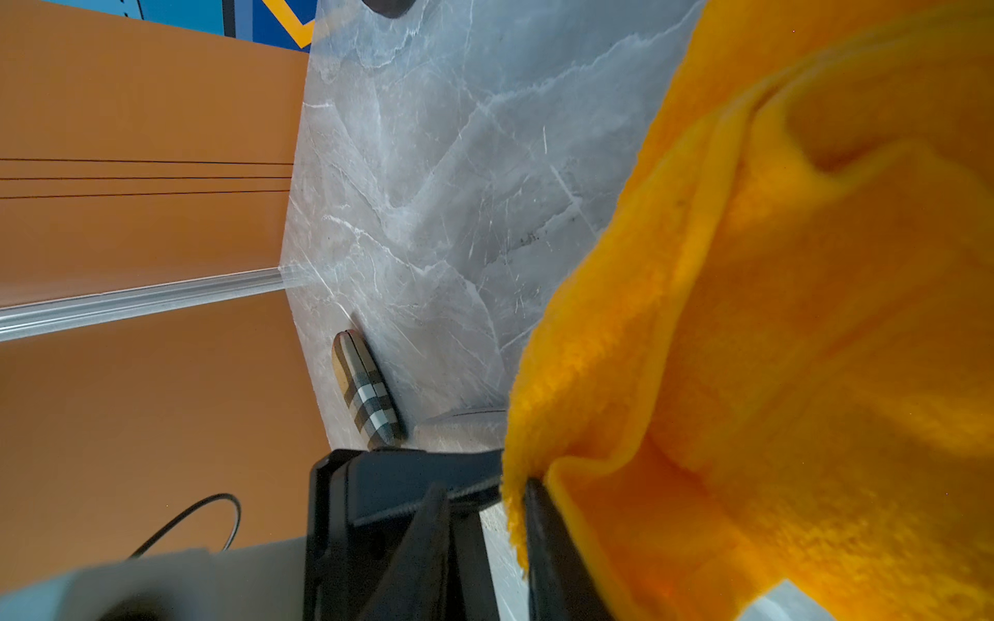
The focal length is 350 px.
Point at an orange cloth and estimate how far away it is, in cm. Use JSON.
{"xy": [844, 283], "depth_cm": 7.8}
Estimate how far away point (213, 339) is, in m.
0.795
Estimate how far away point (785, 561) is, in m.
0.097
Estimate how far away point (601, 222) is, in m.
0.155
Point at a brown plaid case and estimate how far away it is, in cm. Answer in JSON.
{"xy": [360, 380], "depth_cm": 40.1}
